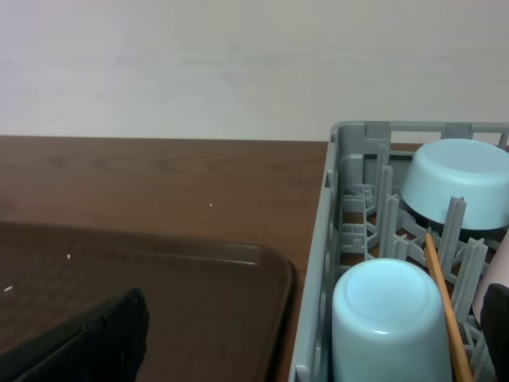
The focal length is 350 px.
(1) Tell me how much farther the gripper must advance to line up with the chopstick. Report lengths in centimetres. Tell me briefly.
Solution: Something like 9.2 centimeters.
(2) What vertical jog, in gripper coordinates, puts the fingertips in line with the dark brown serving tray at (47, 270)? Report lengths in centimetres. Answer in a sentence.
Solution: It's 14.7 centimeters down in the gripper's frame.
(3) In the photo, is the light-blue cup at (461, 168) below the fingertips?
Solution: No.
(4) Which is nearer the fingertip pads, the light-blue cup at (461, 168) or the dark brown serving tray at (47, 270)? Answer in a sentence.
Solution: Pretty sure it's the light-blue cup.
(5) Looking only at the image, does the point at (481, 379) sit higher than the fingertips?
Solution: No.
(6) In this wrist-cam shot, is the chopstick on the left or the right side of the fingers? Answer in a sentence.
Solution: It's right for the chopstick.
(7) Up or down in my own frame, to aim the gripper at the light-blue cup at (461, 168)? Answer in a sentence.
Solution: The gripper should go down.
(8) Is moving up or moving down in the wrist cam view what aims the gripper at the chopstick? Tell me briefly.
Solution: Down, in the image.
